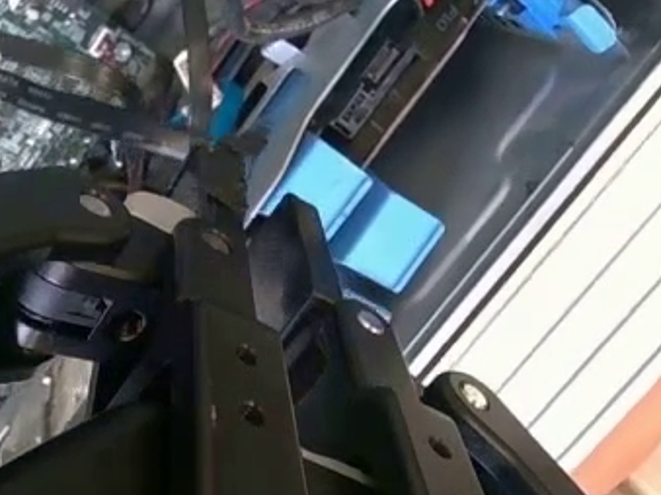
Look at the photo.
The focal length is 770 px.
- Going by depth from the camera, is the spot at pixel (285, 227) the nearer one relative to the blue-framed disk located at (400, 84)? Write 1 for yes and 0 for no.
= 1
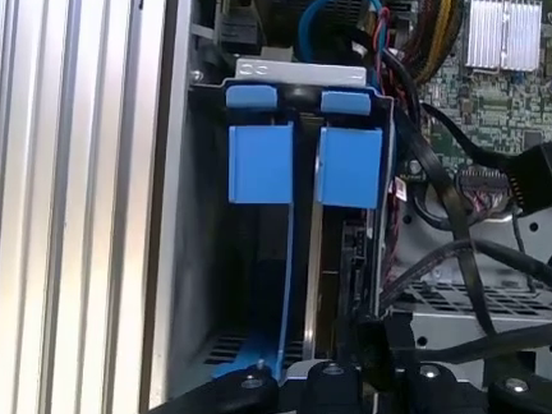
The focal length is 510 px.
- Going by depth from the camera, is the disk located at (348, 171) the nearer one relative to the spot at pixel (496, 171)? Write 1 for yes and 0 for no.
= 1
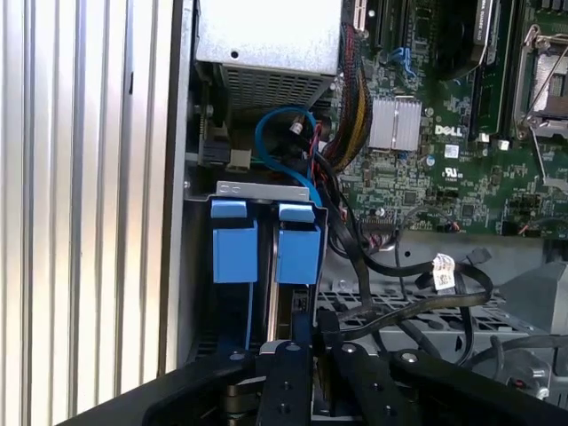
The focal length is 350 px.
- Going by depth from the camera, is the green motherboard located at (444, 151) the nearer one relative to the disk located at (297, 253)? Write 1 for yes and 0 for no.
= 0
